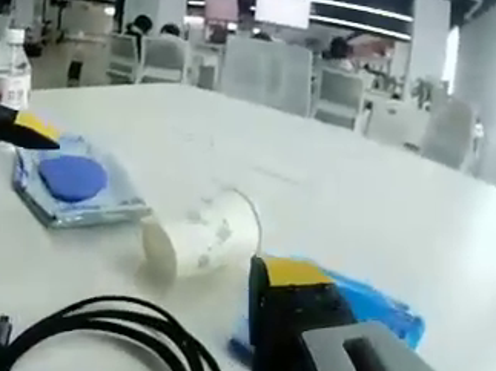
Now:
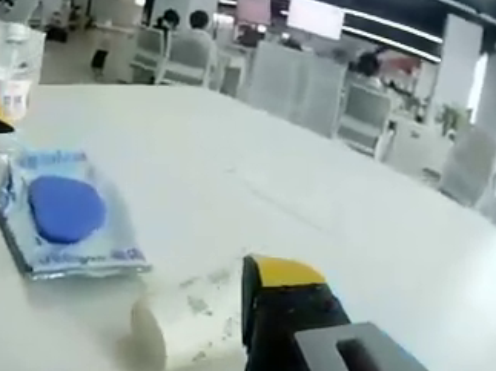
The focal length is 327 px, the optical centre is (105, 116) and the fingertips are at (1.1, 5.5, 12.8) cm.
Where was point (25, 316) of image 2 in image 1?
[50, 257]
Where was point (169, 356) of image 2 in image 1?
[179, 264]
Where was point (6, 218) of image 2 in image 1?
[25, 188]
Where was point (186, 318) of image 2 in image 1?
[187, 227]
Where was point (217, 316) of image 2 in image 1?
[212, 224]
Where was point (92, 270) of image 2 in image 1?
[105, 213]
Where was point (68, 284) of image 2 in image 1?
[83, 231]
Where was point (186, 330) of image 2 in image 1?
[188, 238]
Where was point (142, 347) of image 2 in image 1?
[154, 265]
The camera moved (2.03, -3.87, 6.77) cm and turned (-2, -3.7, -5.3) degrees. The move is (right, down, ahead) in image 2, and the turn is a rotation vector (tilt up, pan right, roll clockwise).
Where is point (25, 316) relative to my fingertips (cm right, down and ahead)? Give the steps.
Same point in image 1: (50, 257)
Lens distortion: too large to triangulate
Depth by eye ≈ 20.2 cm
Right of the camera ≈ -5.9 cm
Down from the camera ≈ 14.8 cm
Offset = (right, down, depth) - fingertips = (-5.9, 14.8, 20.2) - (1.1, 5.5, 12.8) = (-7.0, 9.3, 7.4) cm
If I closed now, would that point be between the fingertips? no
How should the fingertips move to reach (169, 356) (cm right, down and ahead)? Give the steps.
Same point in image 1: (179, 264)
Lens distortion: too large to triangulate
Depth by eye ≈ 15.1 cm
Right of the camera ≈ 3.8 cm
Down from the camera ≈ 14.2 cm
Offset = (right, down, depth) - fingertips = (3.8, 14.2, 15.1) - (1.1, 5.5, 12.8) = (2.7, 8.7, 2.3) cm
If I closed now, would that point be between the fingertips? no
